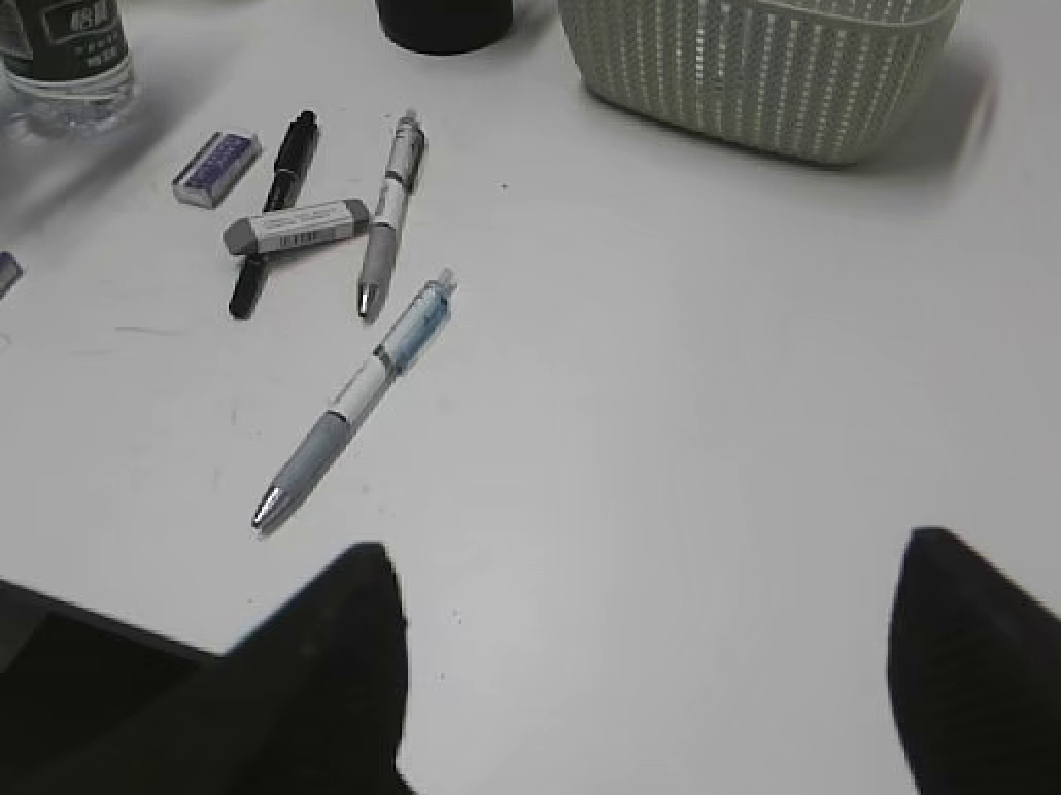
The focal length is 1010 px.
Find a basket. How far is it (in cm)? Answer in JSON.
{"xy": [798, 52], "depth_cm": 46.3}
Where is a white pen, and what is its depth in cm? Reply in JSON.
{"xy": [408, 143], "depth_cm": 50.6}
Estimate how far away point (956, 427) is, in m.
0.413
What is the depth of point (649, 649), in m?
0.349
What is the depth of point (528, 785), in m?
0.321
